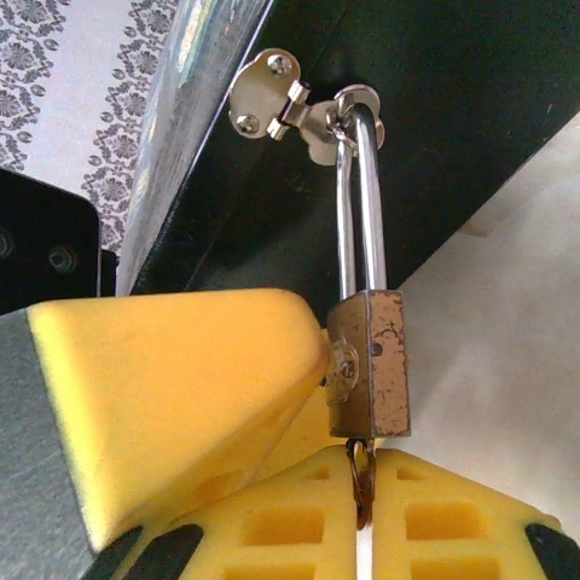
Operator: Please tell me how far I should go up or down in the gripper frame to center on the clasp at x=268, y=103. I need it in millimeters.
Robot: It's 65 mm up.
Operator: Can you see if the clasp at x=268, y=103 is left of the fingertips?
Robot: yep
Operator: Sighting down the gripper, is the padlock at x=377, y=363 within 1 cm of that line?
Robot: nope
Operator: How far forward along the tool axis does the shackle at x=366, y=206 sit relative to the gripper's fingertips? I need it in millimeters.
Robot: Roughly 24 mm.
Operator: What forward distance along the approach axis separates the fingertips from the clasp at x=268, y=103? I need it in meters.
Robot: 0.047 m more.
